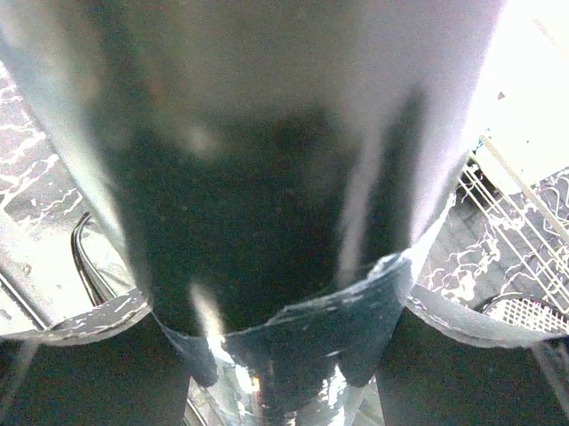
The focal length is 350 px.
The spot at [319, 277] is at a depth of 6.0 cm.
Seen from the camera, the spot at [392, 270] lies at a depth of 6.6 cm.
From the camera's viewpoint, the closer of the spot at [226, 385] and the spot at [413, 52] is the spot at [413, 52].
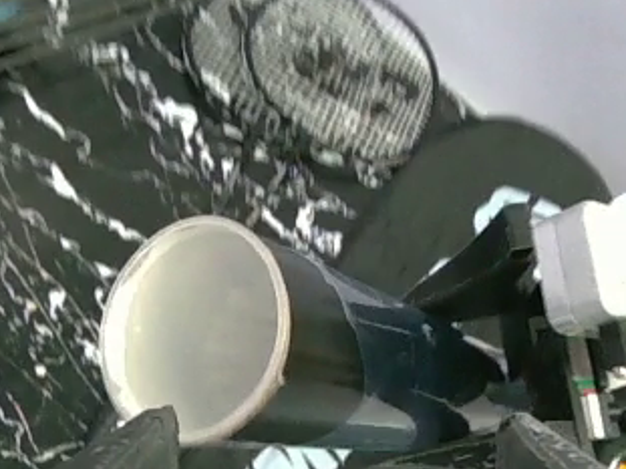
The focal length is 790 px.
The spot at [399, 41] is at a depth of 83.8 cm.
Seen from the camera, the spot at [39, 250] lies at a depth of 57.4 cm.
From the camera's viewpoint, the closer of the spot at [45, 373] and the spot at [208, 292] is the spot at [208, 292].
